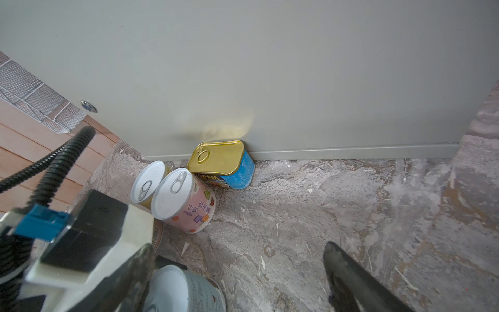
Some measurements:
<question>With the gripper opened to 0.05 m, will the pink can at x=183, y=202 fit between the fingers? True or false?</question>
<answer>False</answer>
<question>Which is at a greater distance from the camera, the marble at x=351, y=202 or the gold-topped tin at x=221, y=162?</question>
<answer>gold-topped tin</answer>
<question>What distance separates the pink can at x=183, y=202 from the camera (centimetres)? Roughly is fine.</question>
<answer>23</answer>
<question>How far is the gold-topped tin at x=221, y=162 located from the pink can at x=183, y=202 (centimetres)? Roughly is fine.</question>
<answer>7</answer>
